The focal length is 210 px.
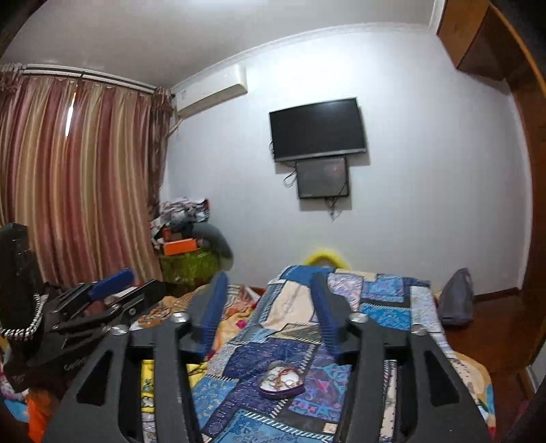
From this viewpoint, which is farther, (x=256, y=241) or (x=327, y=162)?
(x=256, y=241)

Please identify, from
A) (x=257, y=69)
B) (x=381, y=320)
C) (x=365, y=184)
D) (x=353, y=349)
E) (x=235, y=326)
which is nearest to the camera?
(x=353, y=349)

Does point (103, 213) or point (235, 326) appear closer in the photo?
point (235, 326)

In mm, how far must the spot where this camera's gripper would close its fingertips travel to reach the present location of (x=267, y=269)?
1740

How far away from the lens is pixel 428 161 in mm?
1144

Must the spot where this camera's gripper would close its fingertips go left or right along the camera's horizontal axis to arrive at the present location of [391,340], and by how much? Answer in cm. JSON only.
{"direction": "right", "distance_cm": 5.0}

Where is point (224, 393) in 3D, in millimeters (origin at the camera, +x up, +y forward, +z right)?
(-373, 351, -92)

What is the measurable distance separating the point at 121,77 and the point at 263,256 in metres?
2.400

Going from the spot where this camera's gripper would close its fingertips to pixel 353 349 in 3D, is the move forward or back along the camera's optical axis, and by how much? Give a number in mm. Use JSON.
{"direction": "back", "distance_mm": 64}

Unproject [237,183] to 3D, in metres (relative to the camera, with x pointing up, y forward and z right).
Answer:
(0.368, 1.835, -0.251)

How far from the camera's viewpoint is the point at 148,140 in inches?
75.04

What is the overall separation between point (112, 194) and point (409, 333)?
2073 mm

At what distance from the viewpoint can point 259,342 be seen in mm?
519

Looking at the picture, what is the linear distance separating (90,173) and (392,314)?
2232mm

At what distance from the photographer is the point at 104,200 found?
4.766 ft

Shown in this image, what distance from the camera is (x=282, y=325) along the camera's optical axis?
690 millimetres

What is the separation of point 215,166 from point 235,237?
2.305ft

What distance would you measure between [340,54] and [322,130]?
2.563 ft

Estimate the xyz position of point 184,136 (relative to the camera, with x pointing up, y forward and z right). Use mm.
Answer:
(968, 2040, -891)

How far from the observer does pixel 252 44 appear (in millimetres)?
1474

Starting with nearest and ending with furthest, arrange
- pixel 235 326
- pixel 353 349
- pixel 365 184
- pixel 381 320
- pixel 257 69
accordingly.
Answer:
1. pixel 353 349
2. pixel 381 320
3. pixel 235 326
4. pixel 365 184
5. pixel 257 69

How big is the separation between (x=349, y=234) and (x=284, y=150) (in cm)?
80.7

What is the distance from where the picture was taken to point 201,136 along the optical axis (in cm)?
193.9

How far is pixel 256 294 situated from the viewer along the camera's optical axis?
1.177 meters

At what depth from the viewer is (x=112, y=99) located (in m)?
1.404

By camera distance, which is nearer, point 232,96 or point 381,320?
point 381,320

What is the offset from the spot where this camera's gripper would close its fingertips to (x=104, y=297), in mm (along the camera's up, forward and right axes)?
(-36, 27, -162)
